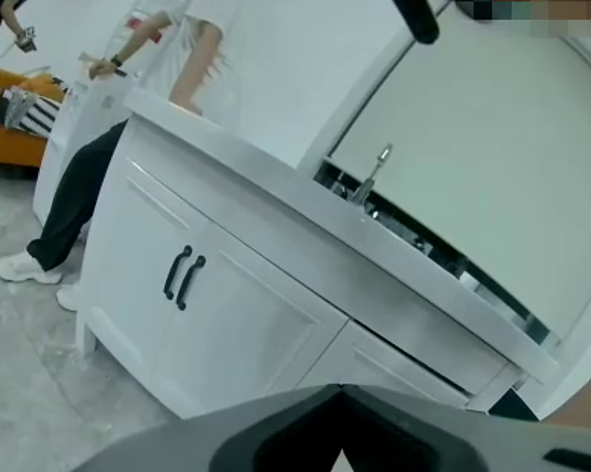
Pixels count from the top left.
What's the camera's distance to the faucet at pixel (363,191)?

About 656 millimeters from the camera.

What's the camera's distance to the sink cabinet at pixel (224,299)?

About 407 millimeters from the camera.

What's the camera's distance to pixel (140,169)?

About 457 millimeters from the camera.

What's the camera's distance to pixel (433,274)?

About 269 millimeters from the camera.

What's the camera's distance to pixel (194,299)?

About 427 millimeters from the camera.

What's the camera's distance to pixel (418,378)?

About 310 millimeters from the camera.

